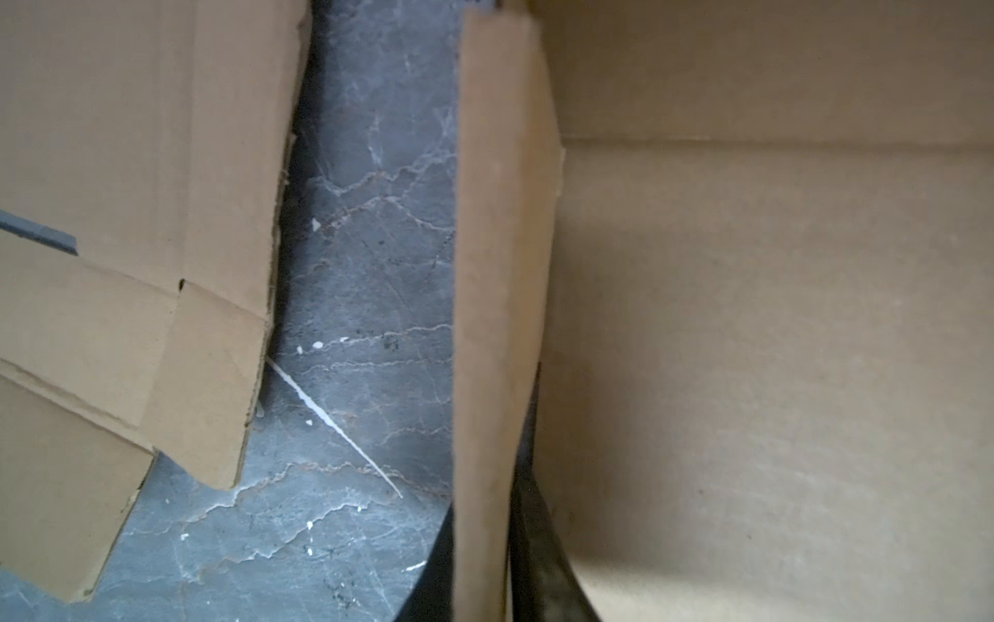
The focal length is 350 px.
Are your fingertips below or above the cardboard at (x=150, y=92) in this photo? In the photo, the fingertips are below the cardboard at (x=150, y=92).
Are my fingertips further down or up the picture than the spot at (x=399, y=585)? In the picture, the fingertips appear further up.
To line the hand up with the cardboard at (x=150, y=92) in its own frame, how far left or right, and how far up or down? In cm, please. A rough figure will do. It's 11 cm to the left and 9 cm up in the gripper's frame.
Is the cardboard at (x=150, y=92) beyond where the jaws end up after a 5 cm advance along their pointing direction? Yes
